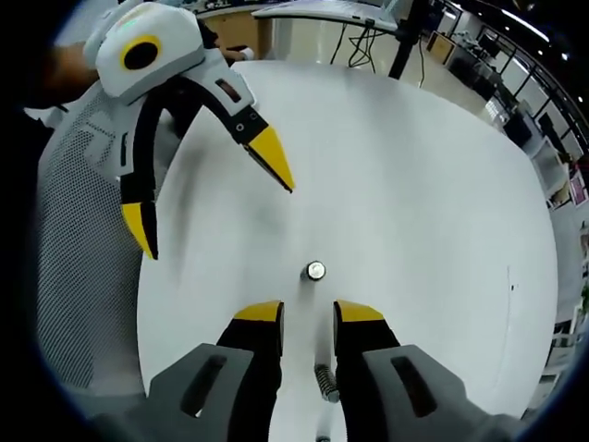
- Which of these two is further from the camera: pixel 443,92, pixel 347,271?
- Pixel 443,92.
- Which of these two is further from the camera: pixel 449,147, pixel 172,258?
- Pixel 449,147.
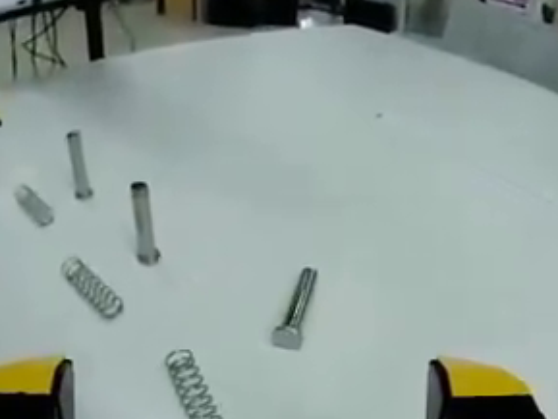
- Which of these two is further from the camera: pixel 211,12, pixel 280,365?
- Pixel 211,12.
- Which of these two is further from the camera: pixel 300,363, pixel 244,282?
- Pixel 244,282.
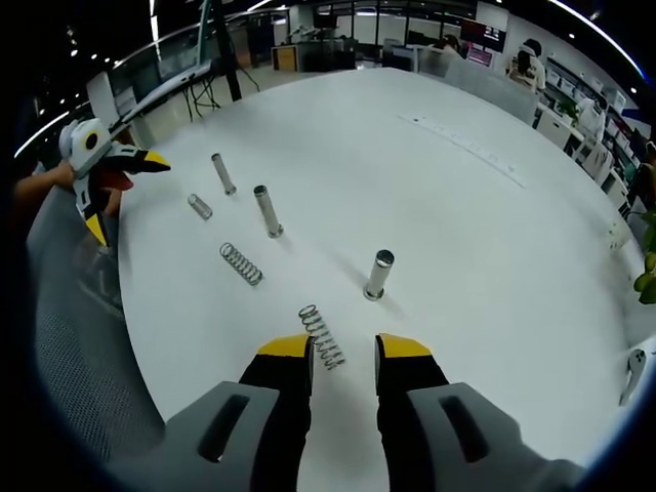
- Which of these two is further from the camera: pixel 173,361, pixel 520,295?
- Pixel 520,295.
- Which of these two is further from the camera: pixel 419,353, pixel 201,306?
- Pixel 201,306.
